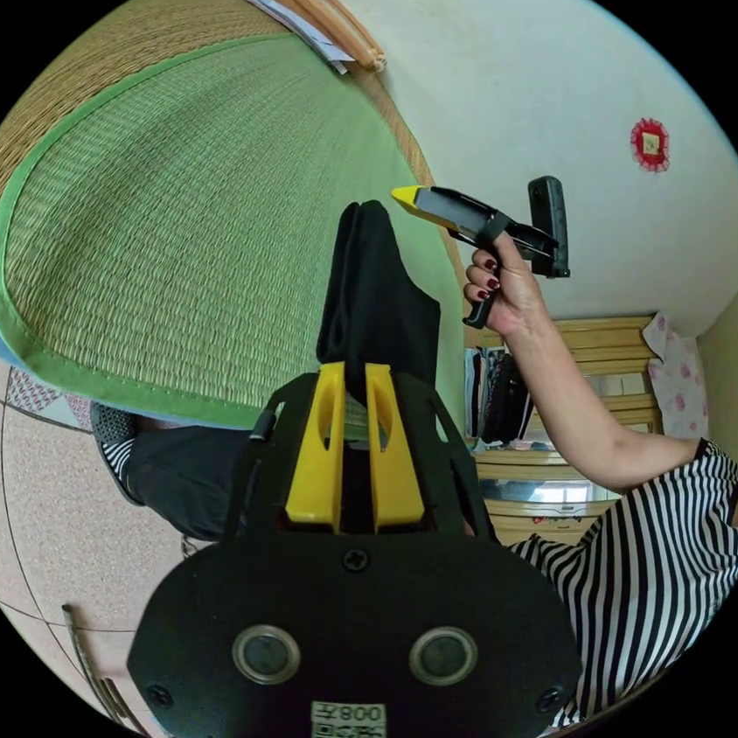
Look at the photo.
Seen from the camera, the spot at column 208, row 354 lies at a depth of 0.167 m.
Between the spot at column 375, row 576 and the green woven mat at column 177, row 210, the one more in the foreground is the spot at column 375, row 576.
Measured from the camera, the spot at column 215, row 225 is 0.171 m away.
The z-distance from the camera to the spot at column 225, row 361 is 0.180 m.
